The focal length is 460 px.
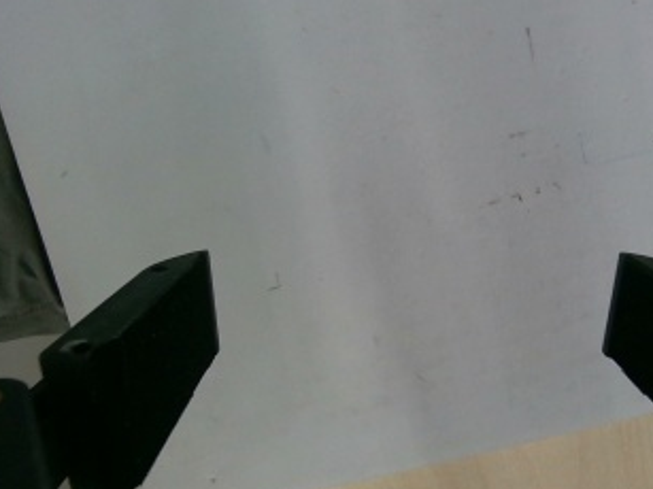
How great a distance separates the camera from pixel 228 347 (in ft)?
0.72

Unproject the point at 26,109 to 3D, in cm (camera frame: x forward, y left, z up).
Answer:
(22.0, 13.4, 6.1)

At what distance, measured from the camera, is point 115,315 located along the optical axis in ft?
0.25

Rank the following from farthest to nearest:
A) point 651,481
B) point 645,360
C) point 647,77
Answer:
1. point 651,481
2. point 647,77
3. point 645,360

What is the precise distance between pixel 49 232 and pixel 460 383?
20.3cm

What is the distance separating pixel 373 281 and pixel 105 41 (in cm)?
16.0

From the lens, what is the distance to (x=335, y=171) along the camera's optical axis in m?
0.21

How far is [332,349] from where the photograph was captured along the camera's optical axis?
21.6cm

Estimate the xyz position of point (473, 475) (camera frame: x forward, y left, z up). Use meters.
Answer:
(0.219, -0.072, -0.113)

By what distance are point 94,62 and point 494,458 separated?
0.861 feet

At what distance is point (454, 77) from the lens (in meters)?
0.20

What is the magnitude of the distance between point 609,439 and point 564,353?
0.05 meters

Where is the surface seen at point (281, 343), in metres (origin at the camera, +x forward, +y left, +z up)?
(0.218, 0.020, -0.046)

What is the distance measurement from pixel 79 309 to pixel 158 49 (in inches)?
4.90

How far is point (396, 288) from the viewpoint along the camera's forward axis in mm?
210

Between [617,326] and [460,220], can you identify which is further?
[460,220]

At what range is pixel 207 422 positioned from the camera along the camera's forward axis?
22.5cm

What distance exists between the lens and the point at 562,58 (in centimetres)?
19.3

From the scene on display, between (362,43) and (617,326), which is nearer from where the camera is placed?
(617,326)

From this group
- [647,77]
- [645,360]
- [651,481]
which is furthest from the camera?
[651,481]

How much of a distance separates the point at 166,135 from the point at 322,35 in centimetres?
8.2

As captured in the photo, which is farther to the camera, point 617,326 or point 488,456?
point 488,456

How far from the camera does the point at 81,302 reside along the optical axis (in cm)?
22.5
